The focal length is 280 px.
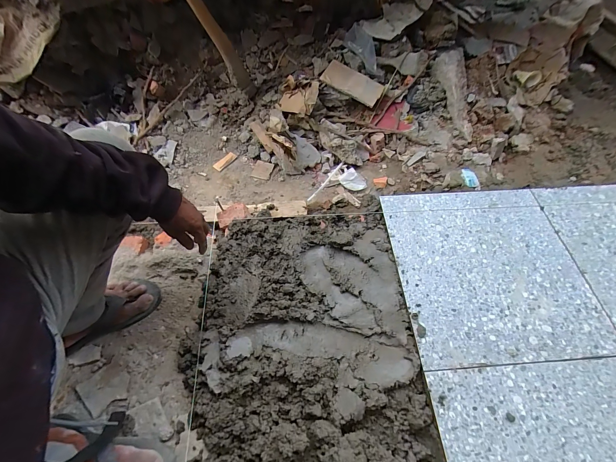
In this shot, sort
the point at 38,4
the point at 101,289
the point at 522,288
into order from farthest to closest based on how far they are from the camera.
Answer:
the point at 38,4, the point at 522,288, the point at 101,289

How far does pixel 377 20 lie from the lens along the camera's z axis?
0.972 meters

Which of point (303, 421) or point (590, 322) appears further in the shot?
point (590, 322)

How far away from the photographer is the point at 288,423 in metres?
0.461

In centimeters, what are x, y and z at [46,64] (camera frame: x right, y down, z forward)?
(-89.6, -57.0, 95.4)

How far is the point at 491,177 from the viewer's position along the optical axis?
35.49 inches

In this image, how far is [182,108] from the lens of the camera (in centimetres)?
104.2

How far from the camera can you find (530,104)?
3.426 ft

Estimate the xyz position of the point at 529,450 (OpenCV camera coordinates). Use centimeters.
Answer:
(35.5, 35.2, 44.6)

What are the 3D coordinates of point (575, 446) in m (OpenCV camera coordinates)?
(0.433, 0.350, 0.450)

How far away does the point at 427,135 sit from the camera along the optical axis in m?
0.949

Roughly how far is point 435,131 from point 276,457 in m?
0.982

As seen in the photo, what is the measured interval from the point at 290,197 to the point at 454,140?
585 millimetres

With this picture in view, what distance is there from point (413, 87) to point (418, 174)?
31.1 cm

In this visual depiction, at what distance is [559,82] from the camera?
1107 millimetres

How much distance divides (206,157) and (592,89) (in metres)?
1.532

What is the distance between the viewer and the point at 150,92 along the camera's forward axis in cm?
100.9

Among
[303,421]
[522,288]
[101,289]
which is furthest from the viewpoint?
[522,288]

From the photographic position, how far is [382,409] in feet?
1.599

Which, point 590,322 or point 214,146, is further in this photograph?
point 214,146

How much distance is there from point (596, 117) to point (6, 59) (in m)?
1.951

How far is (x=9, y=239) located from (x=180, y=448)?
16.35 inches

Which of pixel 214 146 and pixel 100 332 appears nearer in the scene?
pixel 100 332
